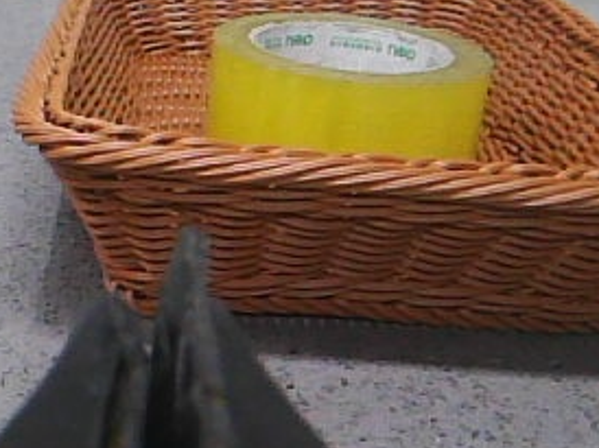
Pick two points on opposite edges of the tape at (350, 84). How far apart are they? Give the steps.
Physical span ≈ 10.5 cm
Edges: (211, 70), (487, 101)
Apparent span = sqrt((487 - 211)^2 + (101 - 70)^2) = 278 px
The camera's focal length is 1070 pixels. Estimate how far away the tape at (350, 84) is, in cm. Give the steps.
Distance from the camera = focal length * physical span / apparent span = 1070 * 10.5 / 278 = 40.4 cm
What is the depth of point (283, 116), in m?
0.392
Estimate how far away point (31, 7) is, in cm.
74.3
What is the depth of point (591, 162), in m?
0.421
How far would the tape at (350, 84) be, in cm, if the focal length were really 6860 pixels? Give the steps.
Distance from the camera = focal length * physical span / apparent span = 6860 * 10.5 / 278 = 259.1 cm
